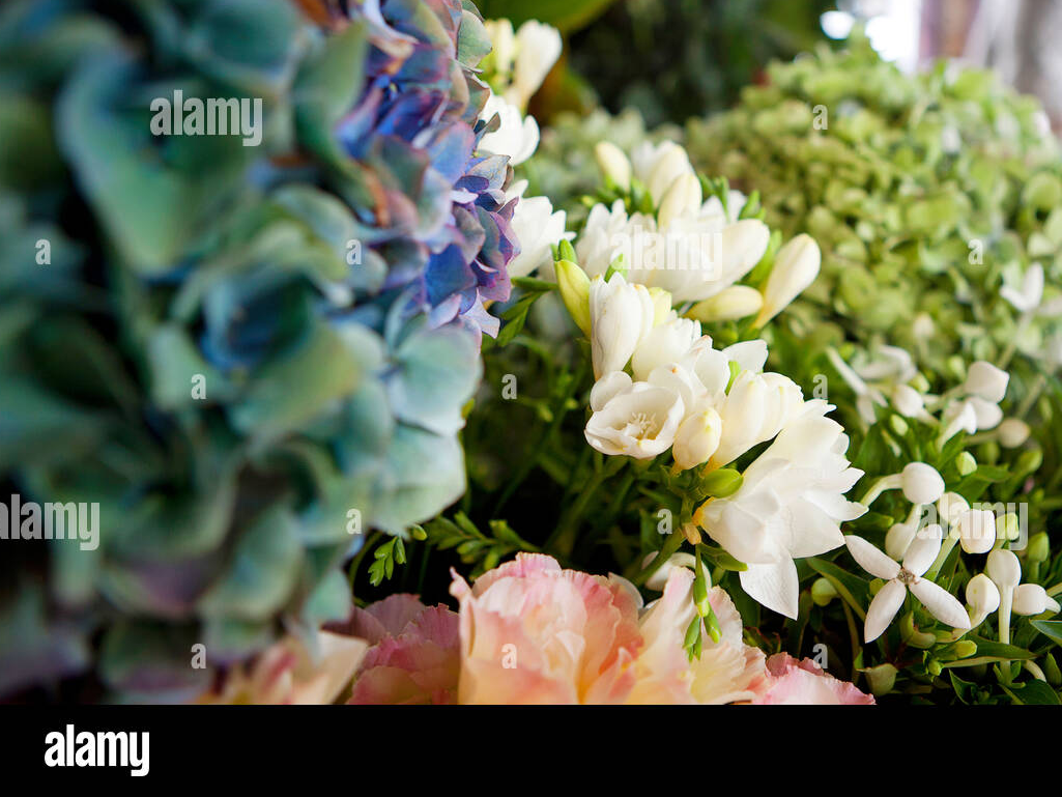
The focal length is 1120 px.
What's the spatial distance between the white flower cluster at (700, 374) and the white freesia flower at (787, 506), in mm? About 39 mm
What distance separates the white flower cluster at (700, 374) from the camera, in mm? About 281 mm
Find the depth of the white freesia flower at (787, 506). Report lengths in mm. About 269 mm
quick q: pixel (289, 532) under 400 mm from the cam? Yes
